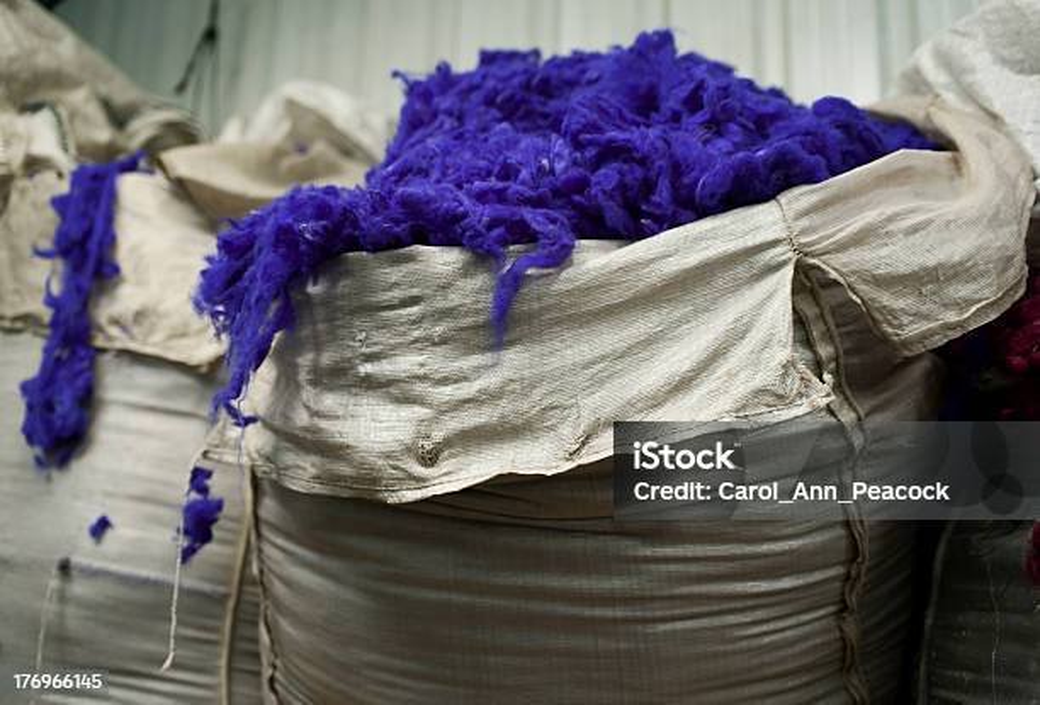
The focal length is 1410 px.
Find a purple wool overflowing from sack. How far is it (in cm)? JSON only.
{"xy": [537, 174], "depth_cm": 158.8}
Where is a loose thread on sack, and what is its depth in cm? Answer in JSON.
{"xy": [174, 600], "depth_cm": 177.1}
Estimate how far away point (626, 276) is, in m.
1.499
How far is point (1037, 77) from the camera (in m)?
1.773
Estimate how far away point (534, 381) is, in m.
1.490
